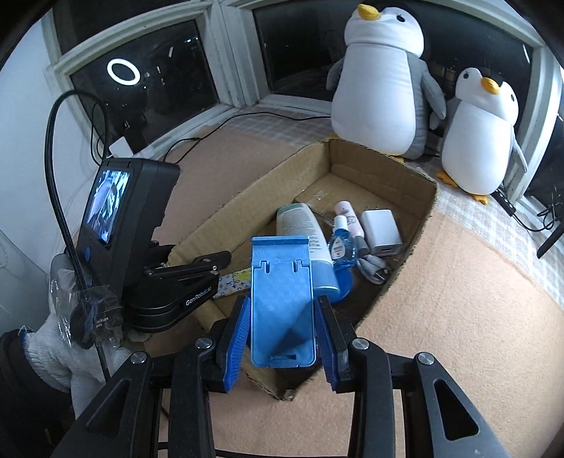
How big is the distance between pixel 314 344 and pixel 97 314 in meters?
0.119

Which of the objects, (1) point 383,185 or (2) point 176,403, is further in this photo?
(1) point 383,185

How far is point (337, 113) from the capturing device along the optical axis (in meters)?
0.340

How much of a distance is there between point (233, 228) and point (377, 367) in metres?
0.209

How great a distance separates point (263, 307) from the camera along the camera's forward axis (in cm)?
11.0

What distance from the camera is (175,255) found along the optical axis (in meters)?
0.199

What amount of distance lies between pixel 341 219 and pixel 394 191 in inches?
3.90

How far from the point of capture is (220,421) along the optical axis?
142 mm

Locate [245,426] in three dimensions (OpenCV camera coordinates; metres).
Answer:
(-0.034, 0.176, 0.138)

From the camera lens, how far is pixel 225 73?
0.507 m

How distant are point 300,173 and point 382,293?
0.618ft

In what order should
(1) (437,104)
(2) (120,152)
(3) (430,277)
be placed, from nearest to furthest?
(3) (430,277) < (1) (437,104) < (2) (120,152)

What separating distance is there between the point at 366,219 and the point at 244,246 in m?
0.142

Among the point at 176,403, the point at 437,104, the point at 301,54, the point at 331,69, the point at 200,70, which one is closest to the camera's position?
the point at 176,403

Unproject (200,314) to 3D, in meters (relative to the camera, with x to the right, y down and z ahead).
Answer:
(-0.065, 0.067, 0.158)

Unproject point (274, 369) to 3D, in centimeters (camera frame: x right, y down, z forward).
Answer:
(-0.7, 12.4, 16.8)

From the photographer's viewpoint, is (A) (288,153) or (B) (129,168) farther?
(A) (288,153)

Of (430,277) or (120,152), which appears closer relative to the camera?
(430,277)

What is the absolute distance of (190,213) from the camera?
0.322 meters

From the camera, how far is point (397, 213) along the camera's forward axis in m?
0.255

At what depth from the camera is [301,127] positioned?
1.470ft

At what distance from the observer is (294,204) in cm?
26.9

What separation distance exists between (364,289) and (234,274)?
0.133 m
